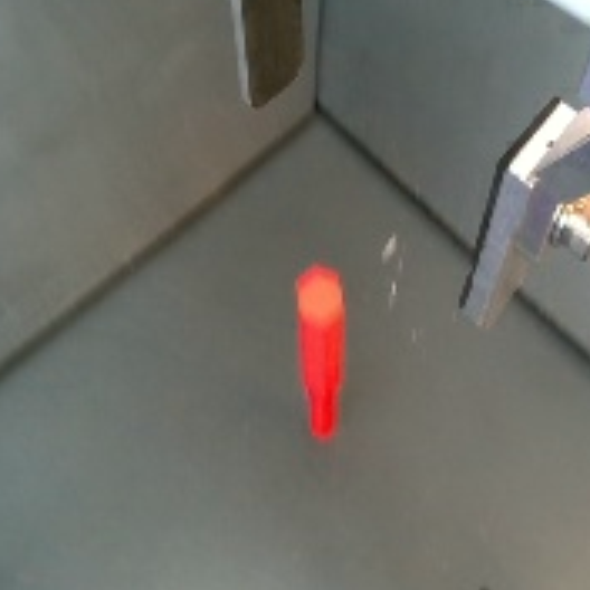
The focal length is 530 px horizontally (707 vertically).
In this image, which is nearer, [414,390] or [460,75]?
[414,390]

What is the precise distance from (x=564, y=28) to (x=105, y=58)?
0.999 feet

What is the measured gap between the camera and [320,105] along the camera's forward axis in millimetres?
450

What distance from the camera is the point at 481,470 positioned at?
302 mm

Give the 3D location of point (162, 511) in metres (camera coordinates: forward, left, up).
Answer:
(0.304, 0.074, -0.091)

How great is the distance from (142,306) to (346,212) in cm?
15.6

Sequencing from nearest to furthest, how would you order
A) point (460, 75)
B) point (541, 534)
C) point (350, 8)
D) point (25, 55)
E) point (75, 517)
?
point (541, 534), point (75, 517), point (25, 55), point (460, 75), point (350, 8)

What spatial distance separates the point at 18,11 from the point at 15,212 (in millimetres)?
95

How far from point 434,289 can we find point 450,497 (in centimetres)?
11.1

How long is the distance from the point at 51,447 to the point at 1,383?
0.05 meters

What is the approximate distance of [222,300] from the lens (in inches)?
14.47

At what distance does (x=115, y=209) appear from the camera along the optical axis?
0.37 metres

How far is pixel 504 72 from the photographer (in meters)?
0.35

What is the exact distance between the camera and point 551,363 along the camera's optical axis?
330mm

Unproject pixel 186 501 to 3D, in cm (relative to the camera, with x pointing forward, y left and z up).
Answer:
(30.6, 6.1, -8.8)

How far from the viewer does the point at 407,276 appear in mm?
368

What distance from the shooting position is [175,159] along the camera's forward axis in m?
0.39

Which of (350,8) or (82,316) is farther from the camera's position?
(350,8)

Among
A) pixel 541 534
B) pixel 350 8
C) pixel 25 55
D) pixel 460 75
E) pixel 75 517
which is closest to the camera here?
pixel 541 534

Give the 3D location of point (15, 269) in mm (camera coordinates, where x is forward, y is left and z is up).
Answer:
(345, 177, 12)

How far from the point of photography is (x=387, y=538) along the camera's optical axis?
11.38 inches

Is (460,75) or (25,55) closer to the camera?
(25,55)

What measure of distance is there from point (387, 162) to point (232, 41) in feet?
0.45
